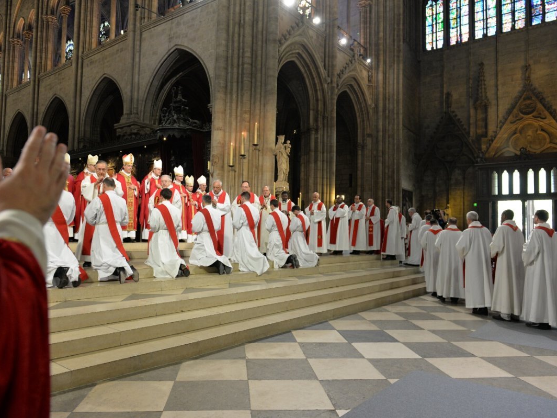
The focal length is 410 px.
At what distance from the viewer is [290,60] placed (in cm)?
1628

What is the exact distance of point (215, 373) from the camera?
4080 millimetres

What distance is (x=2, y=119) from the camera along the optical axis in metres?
25.2

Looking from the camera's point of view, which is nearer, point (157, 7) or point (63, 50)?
point (157, 7)

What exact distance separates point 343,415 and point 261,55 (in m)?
12.2

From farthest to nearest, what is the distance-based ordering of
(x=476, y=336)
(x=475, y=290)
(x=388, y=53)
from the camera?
(x=388, y=53) > (x=475, y=290) > (x=476, y=336)

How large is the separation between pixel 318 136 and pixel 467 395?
14.5 m

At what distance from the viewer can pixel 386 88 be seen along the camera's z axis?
21314mm

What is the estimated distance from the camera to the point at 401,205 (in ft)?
71.6

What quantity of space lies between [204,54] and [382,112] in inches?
403

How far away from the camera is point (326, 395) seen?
358 cm

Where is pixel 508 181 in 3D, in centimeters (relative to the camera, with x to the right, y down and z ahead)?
(1217, -144, 2193)

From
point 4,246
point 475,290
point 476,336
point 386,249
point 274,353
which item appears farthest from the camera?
point 386,249

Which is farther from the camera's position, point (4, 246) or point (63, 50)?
point (63, 50)

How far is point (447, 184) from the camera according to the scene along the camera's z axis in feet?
79.3

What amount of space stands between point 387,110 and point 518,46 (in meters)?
8.48

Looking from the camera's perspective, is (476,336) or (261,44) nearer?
(476,336)

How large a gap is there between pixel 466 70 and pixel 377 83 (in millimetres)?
6946

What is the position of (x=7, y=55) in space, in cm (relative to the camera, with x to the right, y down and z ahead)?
(-1682, -950, 2560)

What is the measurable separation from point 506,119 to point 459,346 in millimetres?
20909

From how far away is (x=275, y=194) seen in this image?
14.5m

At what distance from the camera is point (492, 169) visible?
22458mm

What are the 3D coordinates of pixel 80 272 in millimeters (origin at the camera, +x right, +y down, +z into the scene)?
(-2788, 900, 5831)
